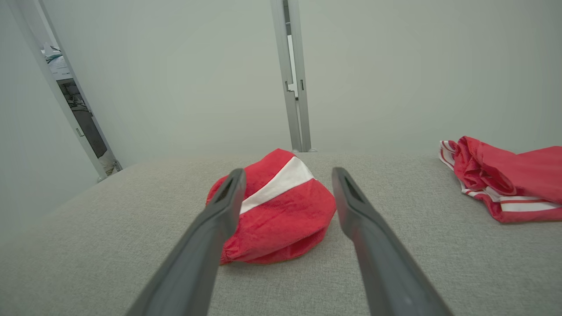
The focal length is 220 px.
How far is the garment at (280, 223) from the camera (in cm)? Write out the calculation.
Real size ≈ 12.6 cm
Endpoints: (270, 262), (298, 158)
Size in pixels = √((298 − 270)² + (262 − 158)²) = 108 px
Distance = focal length × real size ÷ size in pixels = 220 × 12.6 ÷ 108 = 25.7 cm
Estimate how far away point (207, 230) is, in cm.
7.4
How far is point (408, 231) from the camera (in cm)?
26.3
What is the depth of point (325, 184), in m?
0.373
